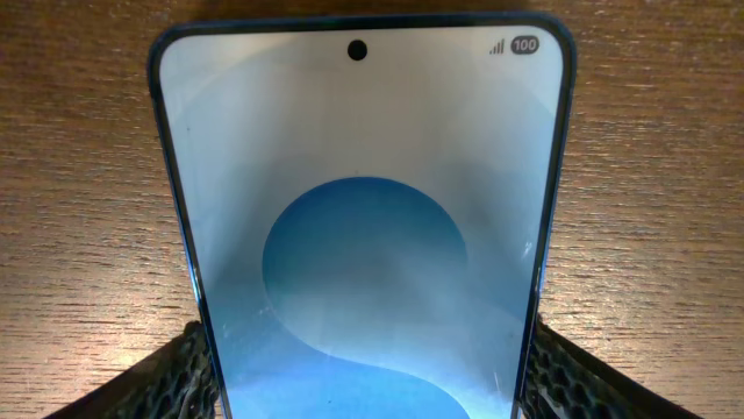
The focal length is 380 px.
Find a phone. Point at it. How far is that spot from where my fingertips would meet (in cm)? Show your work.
Where the fingertips would meet: at (369, 344), depth ≈ 9.5 cm
Phone: at (363, 132), depth ≈ 6.8 cm
Forward = object depth - fingertip depth = 6.8 - 9.5 = -2.7 cm
Right of the fingertips ≈ -0.1 cm
Down from the fingertips ≈ -4.8 cm
Straight-line distance = √(forward² + right² + down²) = √((-2.7)² + (-0.1)² + (-4.8)²) = 5.5 cm
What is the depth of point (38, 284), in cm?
9.2
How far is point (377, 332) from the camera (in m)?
0.084
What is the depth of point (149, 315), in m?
0.095
